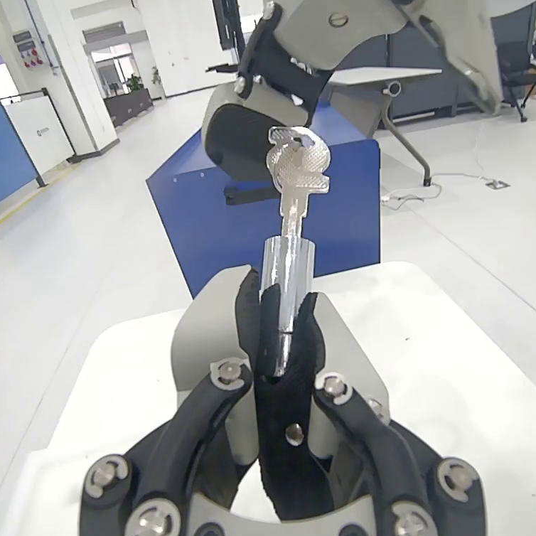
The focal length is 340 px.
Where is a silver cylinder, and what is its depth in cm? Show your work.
Location: (286, 254)
Endpoints: (278, 375), (290, 236)
Span in the image = sqrt((290 - 278)^2 + (375 - 236)^2) = 140 px
True span ≈ 4.9 cm
Distance from the camera = focal length * true span / span in the image = 340 * 4.9 / 140 = 11.9 cm
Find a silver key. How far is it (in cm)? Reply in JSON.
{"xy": [299, 155], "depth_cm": 13.0}
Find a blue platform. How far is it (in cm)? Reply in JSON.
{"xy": [210, 236], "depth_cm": 65.2}
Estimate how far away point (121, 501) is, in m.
0.068
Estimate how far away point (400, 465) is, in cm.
7.1
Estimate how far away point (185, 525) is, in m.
0.061
